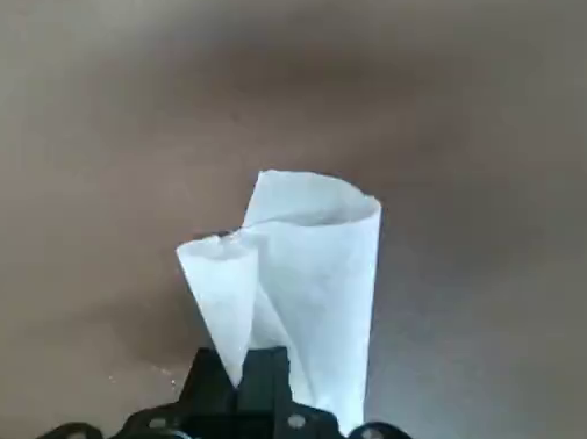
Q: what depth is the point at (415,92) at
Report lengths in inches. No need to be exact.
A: 5 inches
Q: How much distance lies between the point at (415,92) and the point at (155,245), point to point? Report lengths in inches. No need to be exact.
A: 4 inches
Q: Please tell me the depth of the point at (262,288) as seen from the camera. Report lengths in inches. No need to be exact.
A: 6 inches
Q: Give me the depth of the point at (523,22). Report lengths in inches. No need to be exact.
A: 5 inches
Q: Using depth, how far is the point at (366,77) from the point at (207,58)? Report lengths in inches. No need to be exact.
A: 2 inches
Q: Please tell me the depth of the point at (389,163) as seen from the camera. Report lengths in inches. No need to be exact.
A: 5 inches
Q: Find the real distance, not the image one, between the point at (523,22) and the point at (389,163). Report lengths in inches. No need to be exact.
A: 2 inches
